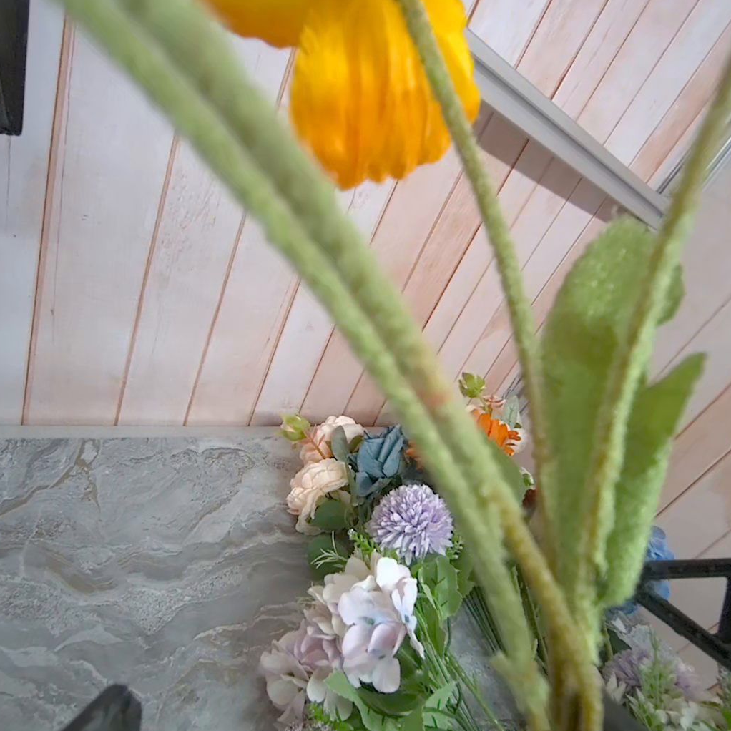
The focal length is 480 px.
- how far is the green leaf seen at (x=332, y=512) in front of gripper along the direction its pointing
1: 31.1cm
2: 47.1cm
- 1
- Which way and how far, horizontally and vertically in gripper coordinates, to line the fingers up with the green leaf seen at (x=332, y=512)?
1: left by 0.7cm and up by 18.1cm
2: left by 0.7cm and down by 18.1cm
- 2
